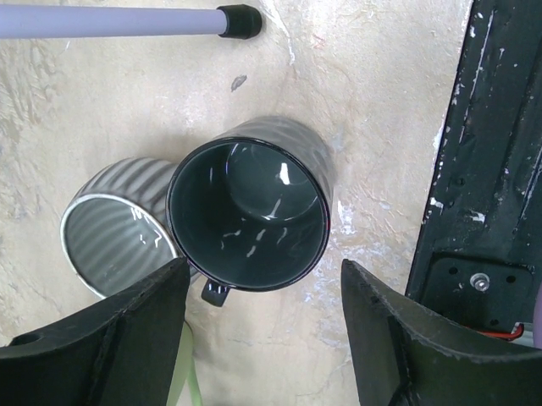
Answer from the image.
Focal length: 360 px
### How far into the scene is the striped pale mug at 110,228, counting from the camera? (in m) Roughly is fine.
It's roughly 0.28 meters from the lens.

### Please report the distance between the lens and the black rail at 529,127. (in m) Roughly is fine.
The depth is 0.22 meters.

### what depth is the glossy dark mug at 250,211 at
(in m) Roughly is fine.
It's roughly 0.28 meters from the lens.

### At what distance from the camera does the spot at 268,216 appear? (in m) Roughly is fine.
Close to 0.28 meters.

